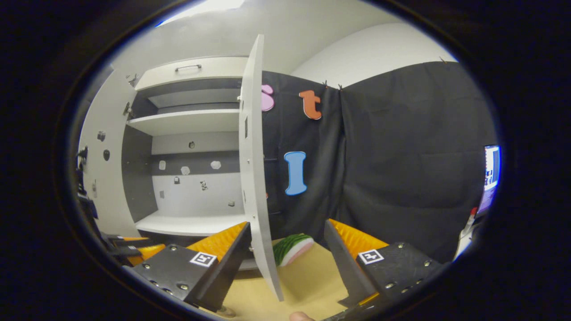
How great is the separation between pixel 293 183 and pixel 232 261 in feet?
2.59

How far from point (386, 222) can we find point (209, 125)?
110.6 cm

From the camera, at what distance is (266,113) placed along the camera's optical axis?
82.1cm

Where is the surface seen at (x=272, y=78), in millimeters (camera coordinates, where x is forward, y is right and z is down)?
(875, -104, -711)

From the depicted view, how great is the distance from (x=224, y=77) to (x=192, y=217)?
2.344ft

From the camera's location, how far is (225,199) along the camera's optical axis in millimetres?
646

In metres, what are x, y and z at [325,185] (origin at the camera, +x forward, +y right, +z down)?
(0.931, 0.263, 0.169)

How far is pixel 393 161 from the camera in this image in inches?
26.13

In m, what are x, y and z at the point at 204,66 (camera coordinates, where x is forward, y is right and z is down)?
(0.350, -0.310, -0.413)

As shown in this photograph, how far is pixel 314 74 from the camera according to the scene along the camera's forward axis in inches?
56.17

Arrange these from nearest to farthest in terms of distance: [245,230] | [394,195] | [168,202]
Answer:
[245,230] < [168,202] < [394,195]

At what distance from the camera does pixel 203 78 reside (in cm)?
36.1

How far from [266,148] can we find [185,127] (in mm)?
465

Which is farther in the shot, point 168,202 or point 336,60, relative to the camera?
point 336,60

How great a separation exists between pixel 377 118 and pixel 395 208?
0.65 m

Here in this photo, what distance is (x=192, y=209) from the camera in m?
0.56

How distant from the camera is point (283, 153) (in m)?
0.84

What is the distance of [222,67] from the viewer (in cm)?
37.9

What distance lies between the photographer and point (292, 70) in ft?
6.13

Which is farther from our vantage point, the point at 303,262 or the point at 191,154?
the point at 303,262

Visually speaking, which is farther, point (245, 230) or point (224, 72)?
point (224, 72)

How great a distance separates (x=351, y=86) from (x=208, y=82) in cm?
103.4

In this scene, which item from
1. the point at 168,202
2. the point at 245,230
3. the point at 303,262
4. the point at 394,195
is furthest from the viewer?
the point at 303,262
